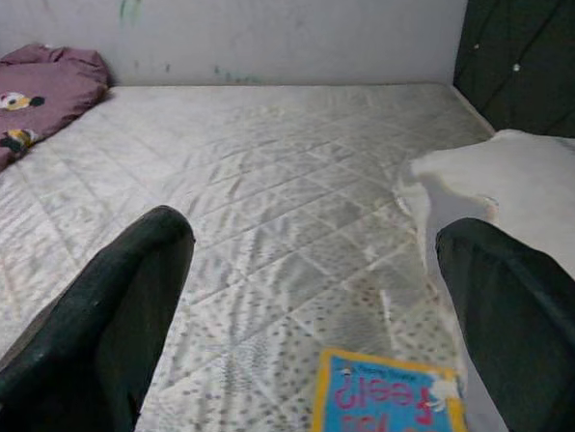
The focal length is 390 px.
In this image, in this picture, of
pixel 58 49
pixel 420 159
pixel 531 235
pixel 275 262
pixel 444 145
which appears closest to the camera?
pixel 531 235

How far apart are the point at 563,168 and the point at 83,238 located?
755 millimetres

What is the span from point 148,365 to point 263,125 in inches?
42.56

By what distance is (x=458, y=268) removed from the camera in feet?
0.31

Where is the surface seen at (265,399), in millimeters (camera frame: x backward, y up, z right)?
(-448, -207, -25)

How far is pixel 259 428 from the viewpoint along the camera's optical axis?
16.60 inches

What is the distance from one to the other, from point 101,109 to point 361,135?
846mm

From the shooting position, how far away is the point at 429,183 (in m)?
0.63

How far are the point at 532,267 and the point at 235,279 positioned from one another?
0.56 meters

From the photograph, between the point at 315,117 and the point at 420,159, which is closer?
the point at 420,159

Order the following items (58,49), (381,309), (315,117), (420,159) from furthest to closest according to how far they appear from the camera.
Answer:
(58,49), (315,117), (420,159), (381,309)

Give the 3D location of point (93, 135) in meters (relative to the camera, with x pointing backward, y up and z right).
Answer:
(-1.102, 0.226, -0.549)

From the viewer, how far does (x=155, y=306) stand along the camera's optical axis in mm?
80

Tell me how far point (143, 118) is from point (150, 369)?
1.23 m

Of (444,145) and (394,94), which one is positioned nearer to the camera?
(444,145)

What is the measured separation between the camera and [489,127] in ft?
3.40

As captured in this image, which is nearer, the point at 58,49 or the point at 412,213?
the point at 412,213

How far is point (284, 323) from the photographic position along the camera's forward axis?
0.54 m

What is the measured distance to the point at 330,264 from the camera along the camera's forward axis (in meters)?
0.63

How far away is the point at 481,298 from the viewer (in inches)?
3.34

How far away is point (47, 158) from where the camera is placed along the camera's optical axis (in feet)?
3.25

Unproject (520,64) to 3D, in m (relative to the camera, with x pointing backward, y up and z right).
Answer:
(-0.907, 0.349, 0.537)

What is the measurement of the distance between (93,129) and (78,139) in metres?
0.08
